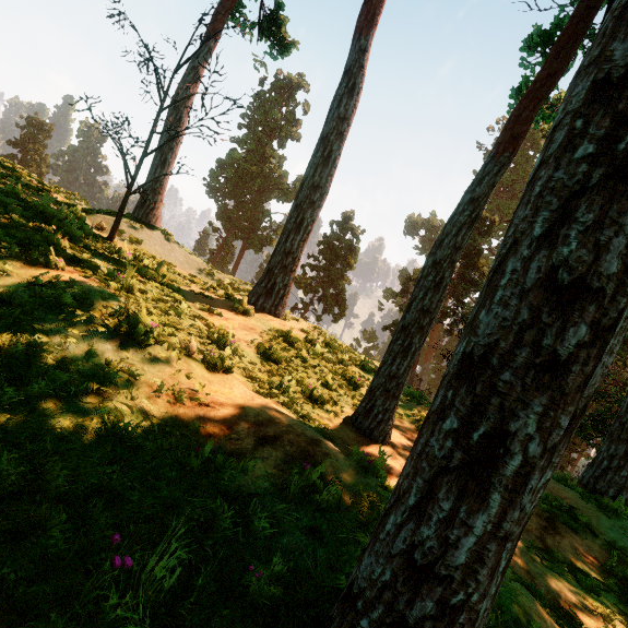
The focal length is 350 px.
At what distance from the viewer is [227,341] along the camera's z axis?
7008mm

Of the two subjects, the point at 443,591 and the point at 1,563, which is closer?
the point at 443,591

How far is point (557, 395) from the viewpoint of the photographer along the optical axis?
1.52 m

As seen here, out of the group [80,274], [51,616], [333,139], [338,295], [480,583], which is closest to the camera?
[480,583]

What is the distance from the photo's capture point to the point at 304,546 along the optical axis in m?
2.91

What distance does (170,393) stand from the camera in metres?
4.17

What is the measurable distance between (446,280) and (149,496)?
19.9ft

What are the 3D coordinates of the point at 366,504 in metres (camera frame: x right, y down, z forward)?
(0.55, 1.98, 3.67)

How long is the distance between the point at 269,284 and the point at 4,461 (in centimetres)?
1004

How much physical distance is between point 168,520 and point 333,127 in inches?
491

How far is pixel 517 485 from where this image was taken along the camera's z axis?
156 centimetres

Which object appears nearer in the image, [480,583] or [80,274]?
[480,583]

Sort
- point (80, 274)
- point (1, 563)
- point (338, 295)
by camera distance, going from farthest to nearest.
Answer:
point (338, 295), point (80, 274), point (1, 563)

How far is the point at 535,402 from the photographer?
60.3 inches

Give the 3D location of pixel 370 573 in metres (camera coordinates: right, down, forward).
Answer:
(0.30, 1.36, 1.84)

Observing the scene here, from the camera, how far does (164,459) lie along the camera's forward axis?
3178 millimetres

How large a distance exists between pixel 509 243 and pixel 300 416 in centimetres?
504

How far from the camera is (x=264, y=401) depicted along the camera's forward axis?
502 centimetres

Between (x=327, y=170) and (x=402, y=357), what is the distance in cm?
803

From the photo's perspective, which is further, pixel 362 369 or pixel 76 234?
pixel 362 369

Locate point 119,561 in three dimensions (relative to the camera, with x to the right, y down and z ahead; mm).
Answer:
(-1181, 1504, 2108)

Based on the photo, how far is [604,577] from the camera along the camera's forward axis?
19.8 ft

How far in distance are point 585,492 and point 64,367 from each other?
11927mm
